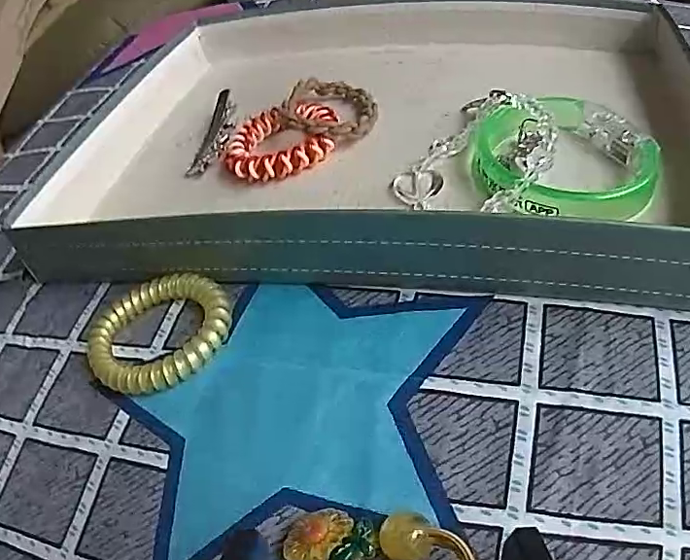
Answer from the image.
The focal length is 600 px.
Prompt: Is the silver clip seen at (213, 136) more than 0.4 meters from where the picture was taken? Answer yes or no.
Response: No.

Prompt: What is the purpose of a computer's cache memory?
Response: Cache memory stores frequently used data so that the processor can access it more quickly.

Prompt: Range to the grey tray seen at (380, 261)? Round it.
Response: 0.20 meters.

Prompt: If I'm looking through this camera, how far away is the point at (551, 489)? Round it.
Response: 0.15 meters.

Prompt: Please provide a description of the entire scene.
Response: A shallow grey box with a pale interior holds several accessories, including an orange and white coil, a braided brown band, a slim silver clip, a clear beaded strand and a green bracelet. A yellow coil hair tie lies in front of the box on a patterned cloth with a large blue star. At the bottom edge, an ornament with a flower and a round yellow bead is visible between two dark gripper tips.

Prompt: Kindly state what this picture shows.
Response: The picture shows a collection of hair ties, bracelets and similar accessories in and around a shallow open box.

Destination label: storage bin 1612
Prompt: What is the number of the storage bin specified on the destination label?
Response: Bin 1612

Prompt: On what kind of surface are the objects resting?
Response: The objects rest on a grey and white checked cloth decorated with a large blue star.

